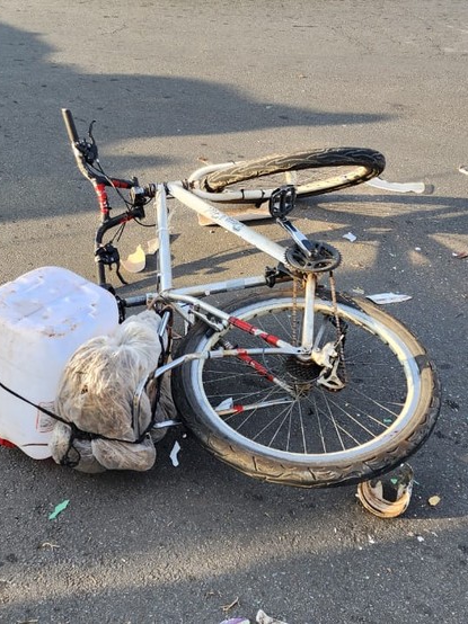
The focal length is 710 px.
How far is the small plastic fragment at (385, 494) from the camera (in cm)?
271.7
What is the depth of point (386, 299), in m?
4.012
